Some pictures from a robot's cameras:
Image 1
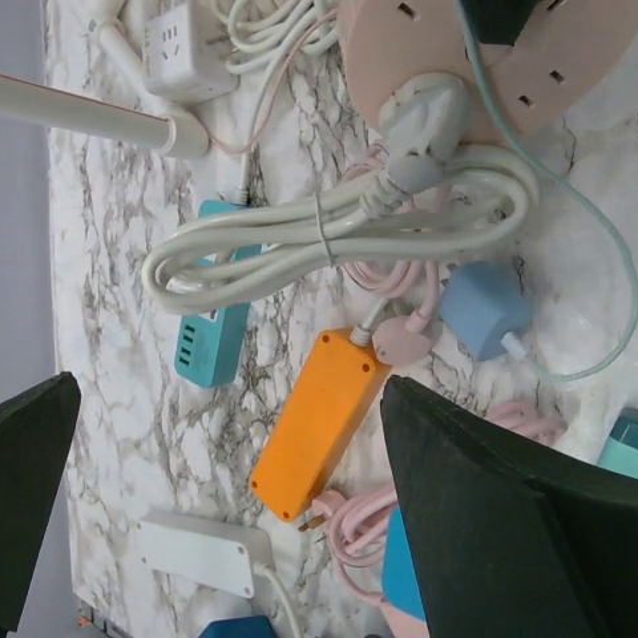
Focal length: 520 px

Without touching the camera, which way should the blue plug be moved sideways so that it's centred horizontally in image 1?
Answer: left
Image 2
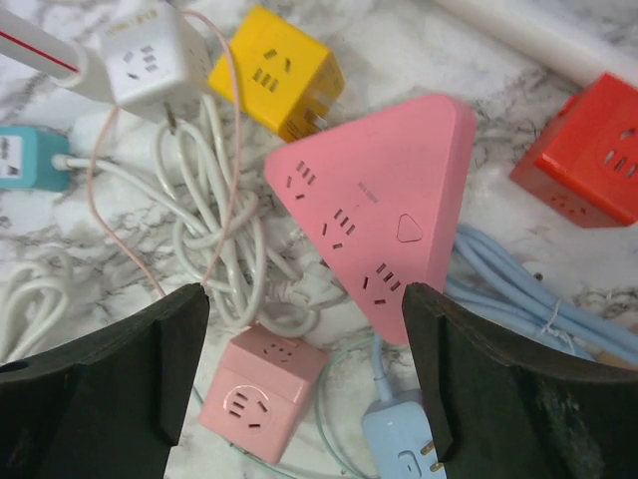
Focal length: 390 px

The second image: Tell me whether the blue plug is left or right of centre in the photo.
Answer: left
